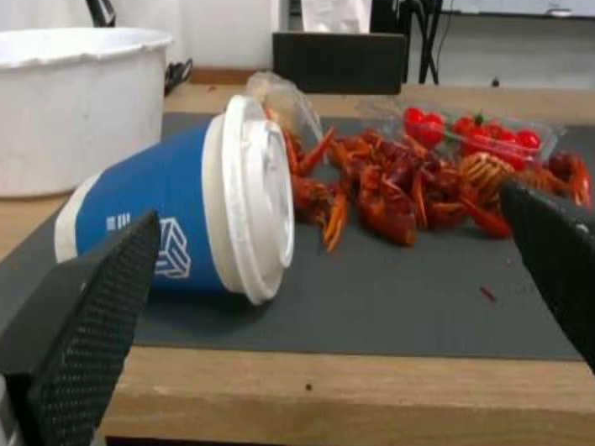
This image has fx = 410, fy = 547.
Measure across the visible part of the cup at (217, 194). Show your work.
True span: about 12.2 cm
Edge pixels: (95, 174), (293, 207)
Span in the image = sqrt((293 - 95)^2 + (207 - 174)^2) = 201 px
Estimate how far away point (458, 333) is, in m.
0.219
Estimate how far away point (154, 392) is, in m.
0.184
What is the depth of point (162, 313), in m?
0.228
